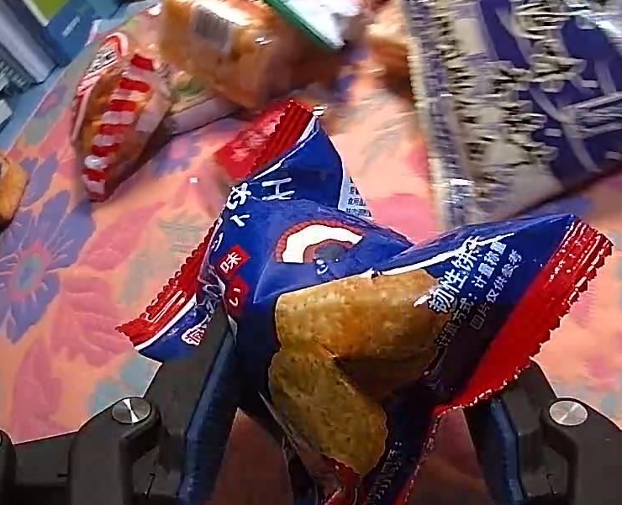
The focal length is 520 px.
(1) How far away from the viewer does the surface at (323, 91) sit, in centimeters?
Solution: 27.2 cm
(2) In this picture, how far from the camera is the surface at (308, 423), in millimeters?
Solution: 90 mm
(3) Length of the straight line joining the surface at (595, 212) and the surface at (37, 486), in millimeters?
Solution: 184 mm
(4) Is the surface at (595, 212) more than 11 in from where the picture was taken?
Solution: No
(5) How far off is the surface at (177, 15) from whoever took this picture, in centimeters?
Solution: 25.5 cm
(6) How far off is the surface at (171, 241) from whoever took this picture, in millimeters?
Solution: 259 mm
